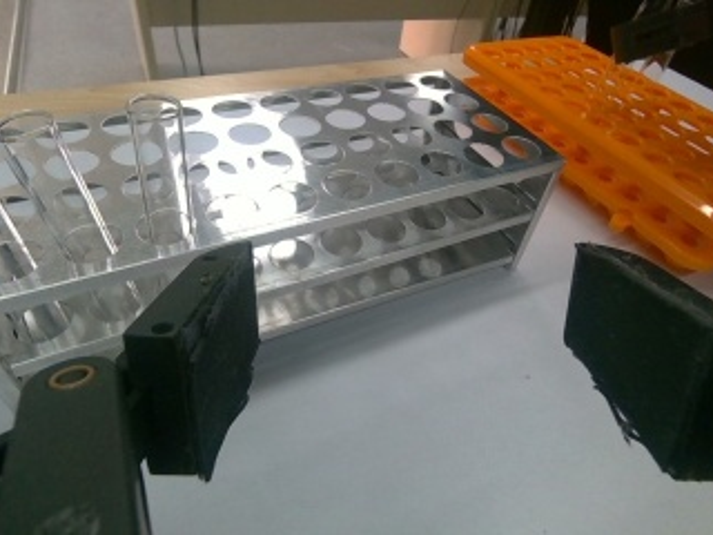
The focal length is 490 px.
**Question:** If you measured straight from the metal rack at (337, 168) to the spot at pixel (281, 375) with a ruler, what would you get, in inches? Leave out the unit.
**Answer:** 3.7

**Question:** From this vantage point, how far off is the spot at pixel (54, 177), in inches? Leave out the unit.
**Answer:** 6.9

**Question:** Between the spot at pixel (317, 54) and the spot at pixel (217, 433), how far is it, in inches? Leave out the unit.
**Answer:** 87.9

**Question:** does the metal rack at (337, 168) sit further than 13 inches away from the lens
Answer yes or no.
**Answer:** No

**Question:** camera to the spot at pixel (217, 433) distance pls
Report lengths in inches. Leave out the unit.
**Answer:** 3.0

